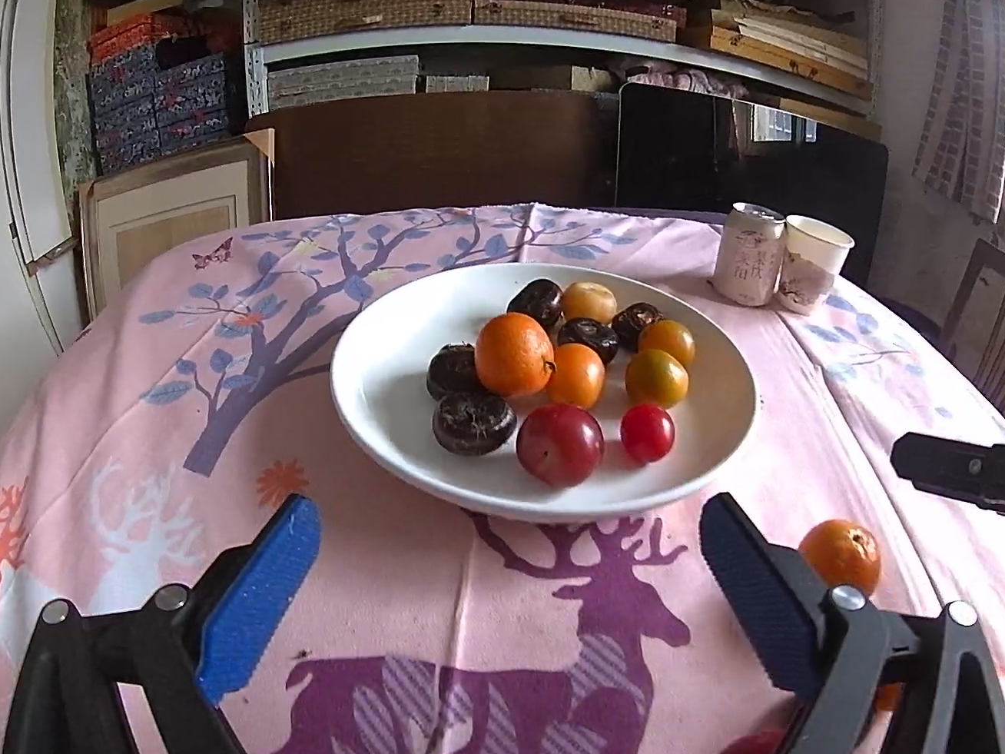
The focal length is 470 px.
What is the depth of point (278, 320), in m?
0.365
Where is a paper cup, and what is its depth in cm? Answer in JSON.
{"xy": [816, 249], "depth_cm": 35.8}
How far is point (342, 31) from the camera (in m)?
0.863
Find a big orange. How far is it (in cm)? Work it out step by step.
Position in the image: (513, 357)
Opposite edges: (514, 313), (514, 396)
Size in pixels = 396 - 313 = 83 px
Physical size ≈ 4.3 cm
Depth = focal length × physical size / size in pixels = 470 × 4.3 / 83 = 24.3 cm
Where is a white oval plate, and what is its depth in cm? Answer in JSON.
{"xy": [381, 357], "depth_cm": 29.5}
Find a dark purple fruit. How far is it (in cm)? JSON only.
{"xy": [470, 422], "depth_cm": 22.9}
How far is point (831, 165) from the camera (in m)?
1.052
